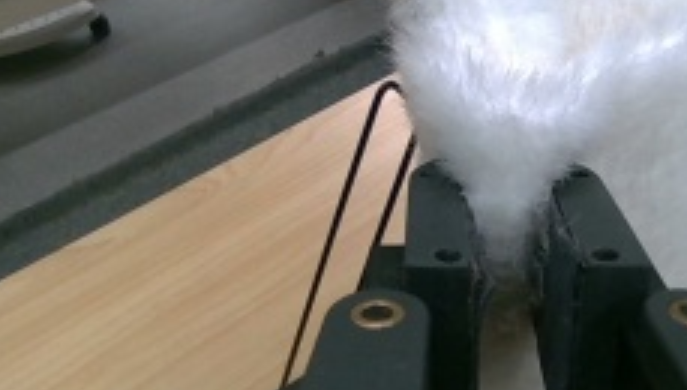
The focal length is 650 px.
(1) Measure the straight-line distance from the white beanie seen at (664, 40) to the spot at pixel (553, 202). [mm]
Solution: about 39 millimetres
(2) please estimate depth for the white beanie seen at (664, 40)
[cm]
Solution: about 10.4 centimetres
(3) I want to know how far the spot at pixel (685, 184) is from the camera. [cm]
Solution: about 12.6 centimetres
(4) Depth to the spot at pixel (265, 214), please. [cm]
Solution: about 47.0 centimetres
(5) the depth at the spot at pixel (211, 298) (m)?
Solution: about 0.425 metres
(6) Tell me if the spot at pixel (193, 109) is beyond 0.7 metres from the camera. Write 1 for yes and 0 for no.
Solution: 1
